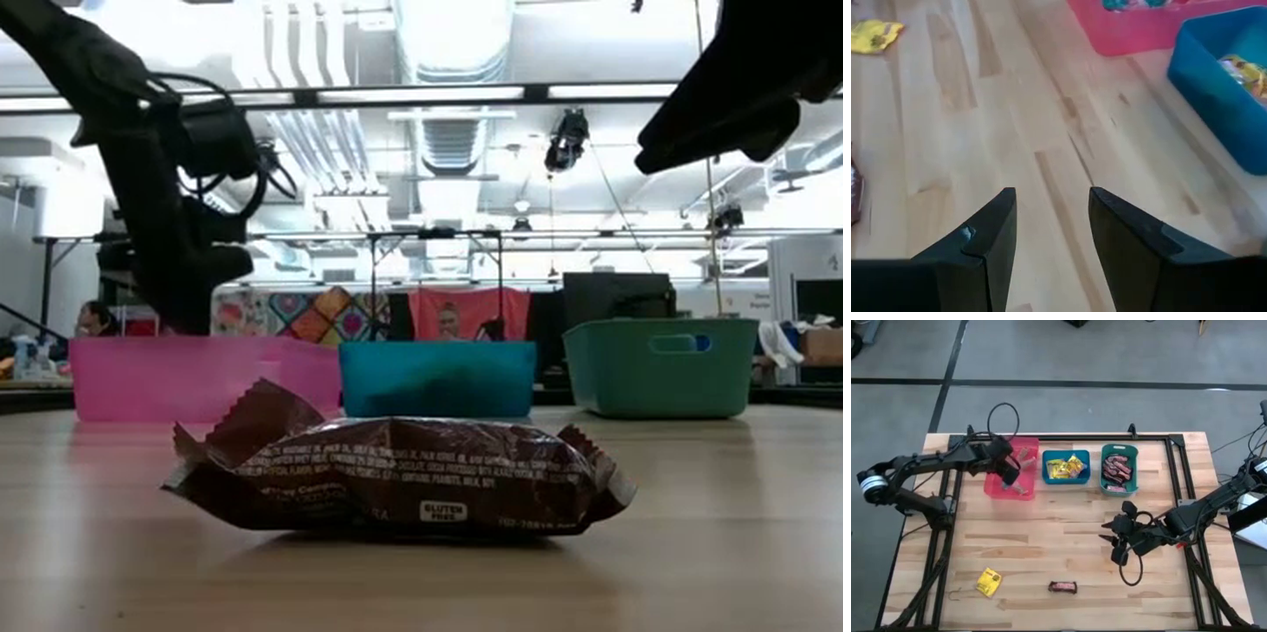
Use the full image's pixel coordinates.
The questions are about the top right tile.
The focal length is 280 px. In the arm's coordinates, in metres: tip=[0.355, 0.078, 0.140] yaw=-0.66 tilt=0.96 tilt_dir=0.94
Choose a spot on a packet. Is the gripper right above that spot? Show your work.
Packet: pixel (868, 34)
Going straight down, the gripper lands at: (1054, 278)
Gap right in the image ≈ -0.248 m
Gap up in the image ≈ 0.316 m
Image right, in the arm's axes = (cos(yaw), sin(yaw)) = (cos(-0.66), sin(-0.66)) = (0.790, -0.613)
Image up, in the arm's axes = (-sin(yaw), cos(yaw)) = (0.613, 0.790)
Move = gap right × image right + gap up × image up = -0.248 × (0.790, -0.613) + 0.316 × (0.613, 0.790) = (-0.002, 0.402) m
New position = tip + move = (0.355, 0.078) + (-0.002, 0.402) = (0.353, 0.480) m
Length of the move = √((-0.002)² + 0.402²) = 0.402 m
Lined up (within 0.02 m)? 0.402 ≥ 0.02, so no
